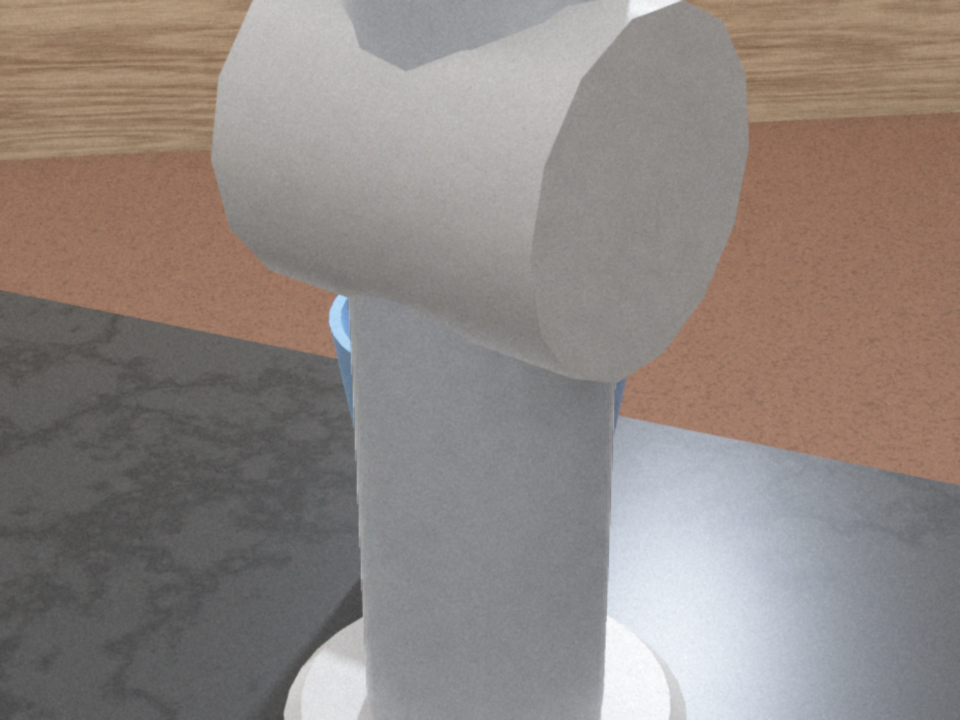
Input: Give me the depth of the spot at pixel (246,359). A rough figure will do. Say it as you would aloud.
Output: fifty-nine centimetres
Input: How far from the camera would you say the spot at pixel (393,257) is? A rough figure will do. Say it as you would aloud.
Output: twenty-nine centimetres
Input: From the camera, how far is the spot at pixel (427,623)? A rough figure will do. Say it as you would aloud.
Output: thirty-three centimetres
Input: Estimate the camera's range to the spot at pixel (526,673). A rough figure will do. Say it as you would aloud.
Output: thirty-four centimetres
